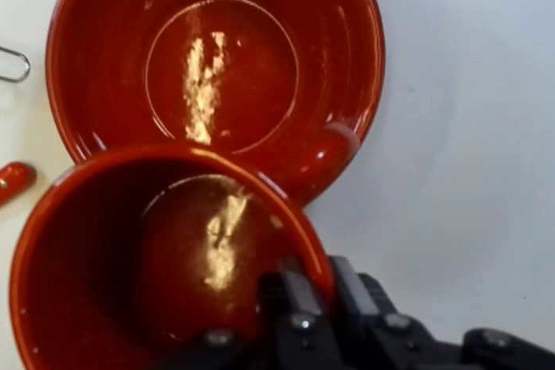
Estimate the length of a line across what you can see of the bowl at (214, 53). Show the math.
True size ≈ 16.4 cm
Opposite edges: (46, 77), (382, 77)
Apparent size = 382 − 46 = 336 px
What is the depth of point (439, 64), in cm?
30.9
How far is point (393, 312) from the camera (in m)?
0.136
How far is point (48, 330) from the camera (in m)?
0.185
